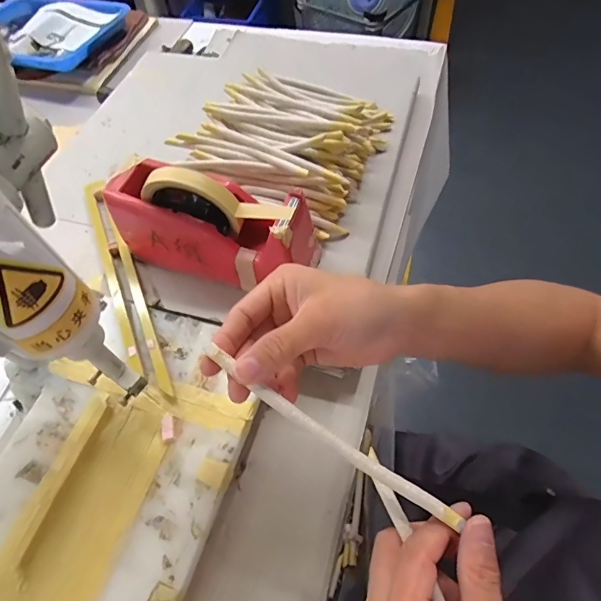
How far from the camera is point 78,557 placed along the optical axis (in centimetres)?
32.4

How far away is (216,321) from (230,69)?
16.57 inches

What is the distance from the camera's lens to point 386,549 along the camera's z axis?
263 millimetres

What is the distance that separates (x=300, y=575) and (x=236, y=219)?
32.0 centimetres

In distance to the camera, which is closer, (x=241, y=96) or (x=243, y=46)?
(x=241, y=96)

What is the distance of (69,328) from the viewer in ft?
0.825

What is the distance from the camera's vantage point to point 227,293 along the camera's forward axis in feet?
1.455

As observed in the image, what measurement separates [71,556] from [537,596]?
33.9cm

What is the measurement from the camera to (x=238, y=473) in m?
0.409

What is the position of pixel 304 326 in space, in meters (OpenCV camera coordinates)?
(0.002, 0.016, 0.255)

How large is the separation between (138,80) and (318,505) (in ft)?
2.063

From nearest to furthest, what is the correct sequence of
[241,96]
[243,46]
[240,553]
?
1. [240,553]
2. [241,96]
3. [243,46]

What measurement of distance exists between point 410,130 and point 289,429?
16.65 inches

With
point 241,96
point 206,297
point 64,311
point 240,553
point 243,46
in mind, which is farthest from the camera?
point 243,46

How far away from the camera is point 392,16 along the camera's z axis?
4.528 ft

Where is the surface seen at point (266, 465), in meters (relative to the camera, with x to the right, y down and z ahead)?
(-0.033, 0.162, 0.413)

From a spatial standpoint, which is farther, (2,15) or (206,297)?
(2,15)

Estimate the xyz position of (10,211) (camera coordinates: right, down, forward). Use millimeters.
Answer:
(-138, -42, 201)

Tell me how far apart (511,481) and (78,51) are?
35.99 inches

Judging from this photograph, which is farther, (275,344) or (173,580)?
(173,580)

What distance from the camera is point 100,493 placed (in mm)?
348

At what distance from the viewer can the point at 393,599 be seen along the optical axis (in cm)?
22.9

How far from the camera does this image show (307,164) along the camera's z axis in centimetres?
43.6
